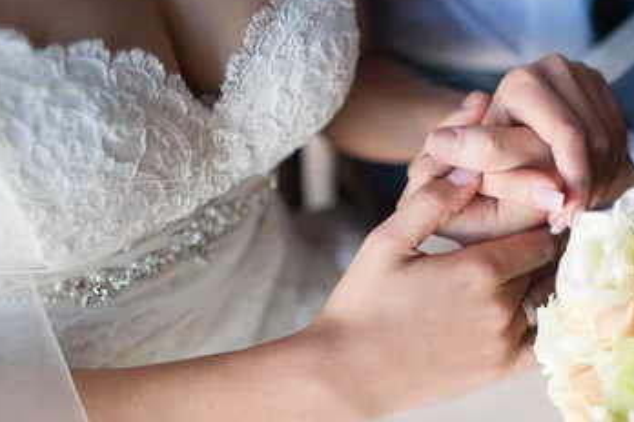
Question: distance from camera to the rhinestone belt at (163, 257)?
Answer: 852 mm

